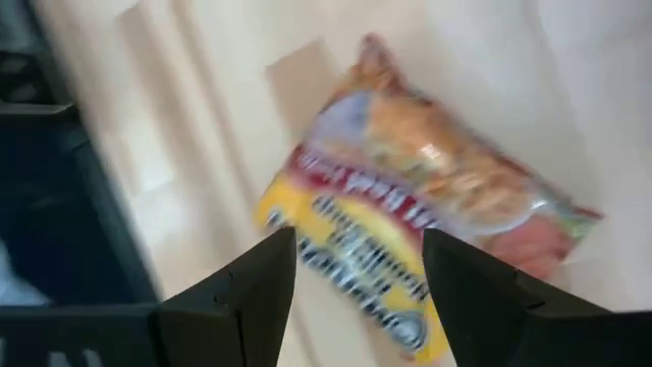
sideways alignment to the bins at <61, 204>:
211mm to the left
the bins at <61, 204> distance to camera:
245mm
